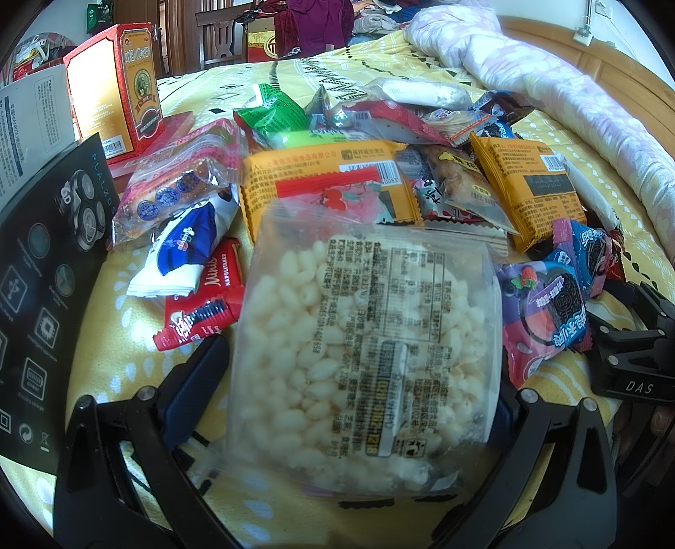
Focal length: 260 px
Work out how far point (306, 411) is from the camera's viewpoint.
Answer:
0.061 m
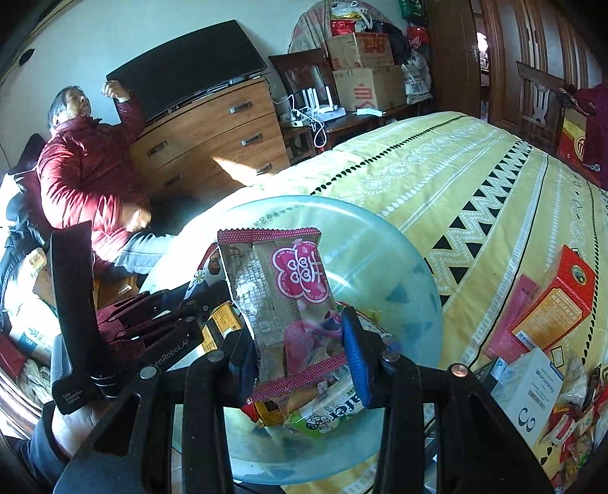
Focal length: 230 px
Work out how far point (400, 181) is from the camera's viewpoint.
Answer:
0.519 m
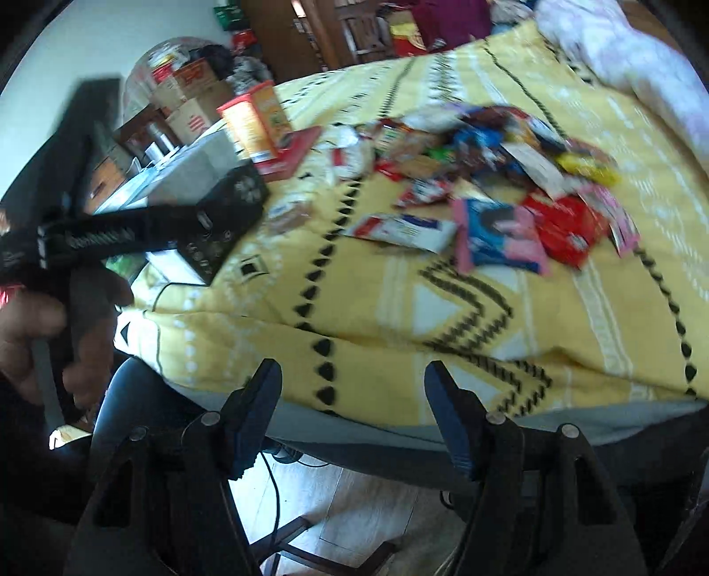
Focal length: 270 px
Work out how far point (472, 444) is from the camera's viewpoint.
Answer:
0.065 m
